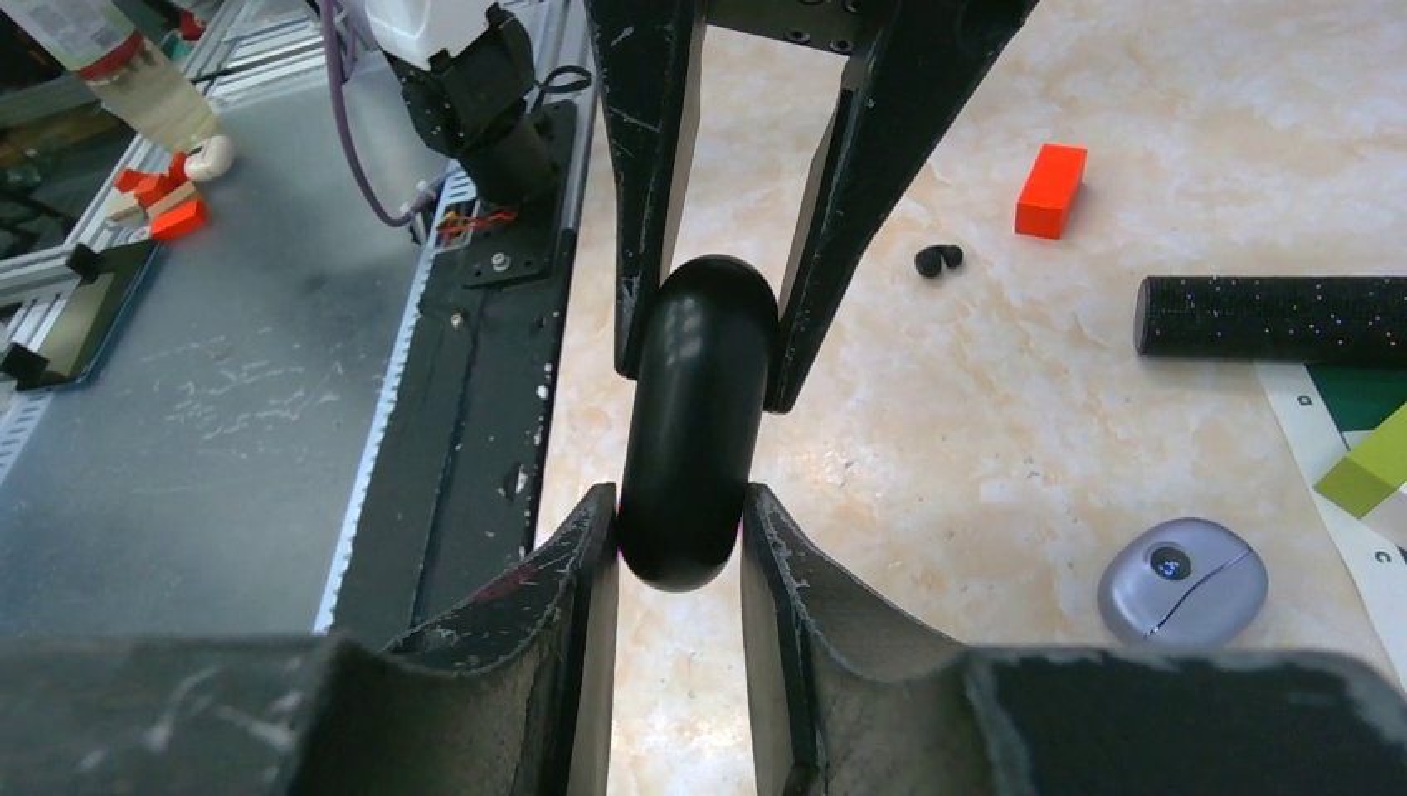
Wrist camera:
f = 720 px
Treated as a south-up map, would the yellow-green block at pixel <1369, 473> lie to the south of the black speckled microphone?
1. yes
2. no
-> 2
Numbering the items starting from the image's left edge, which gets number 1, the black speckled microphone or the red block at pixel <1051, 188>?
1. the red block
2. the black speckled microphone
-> 1
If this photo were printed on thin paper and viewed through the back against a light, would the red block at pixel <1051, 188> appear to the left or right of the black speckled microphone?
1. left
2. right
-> 2
